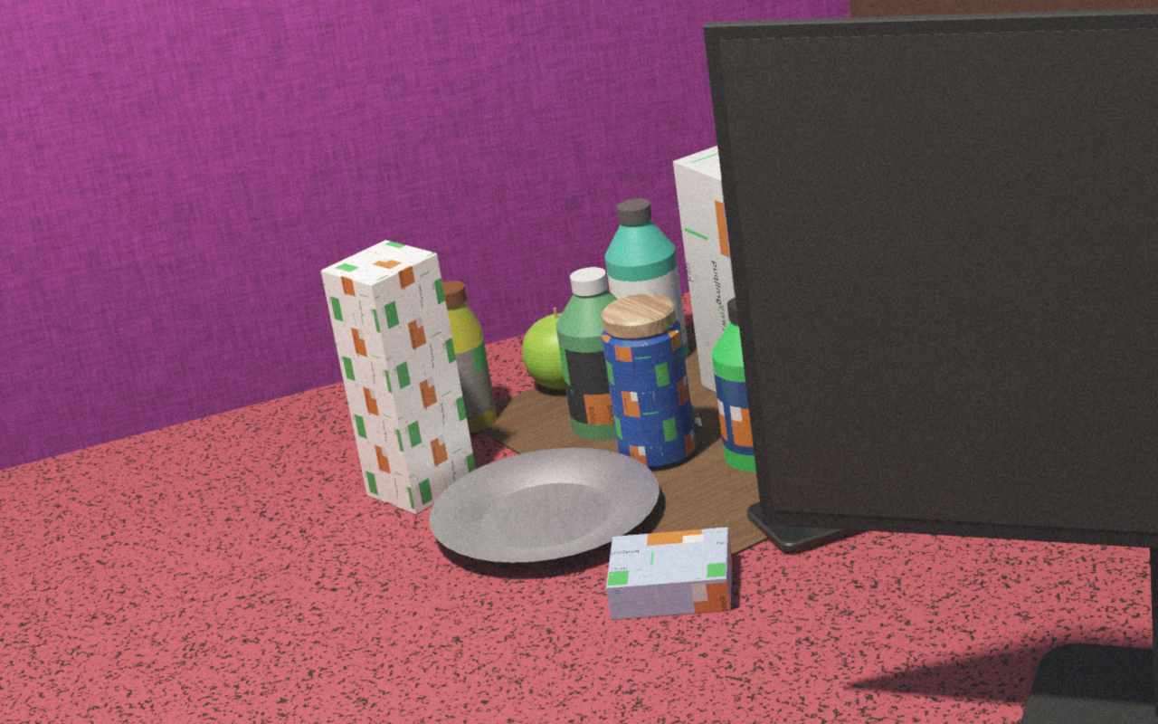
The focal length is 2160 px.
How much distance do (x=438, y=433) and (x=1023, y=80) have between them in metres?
0.71

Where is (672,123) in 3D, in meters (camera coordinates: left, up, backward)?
(-0.098, 0.249, -2.255)

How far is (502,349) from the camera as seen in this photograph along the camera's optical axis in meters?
2.05

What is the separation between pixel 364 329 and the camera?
1722 mm

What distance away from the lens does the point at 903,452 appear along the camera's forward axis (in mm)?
1338

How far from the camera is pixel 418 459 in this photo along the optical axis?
1.76m

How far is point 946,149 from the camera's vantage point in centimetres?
123.9

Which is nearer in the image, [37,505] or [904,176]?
[904,176]

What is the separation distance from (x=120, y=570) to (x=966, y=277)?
0.81 m

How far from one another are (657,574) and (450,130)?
74.3 centimetres

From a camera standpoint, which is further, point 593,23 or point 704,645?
point 593,23

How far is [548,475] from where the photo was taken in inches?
70.26

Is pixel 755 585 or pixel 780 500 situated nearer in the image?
pixel 780 500

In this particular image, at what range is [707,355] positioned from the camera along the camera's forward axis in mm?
1888

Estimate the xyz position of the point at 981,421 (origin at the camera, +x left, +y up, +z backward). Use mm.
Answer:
(-244, -36, -1309)

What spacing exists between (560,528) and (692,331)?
0.38 m

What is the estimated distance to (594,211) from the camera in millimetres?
2264
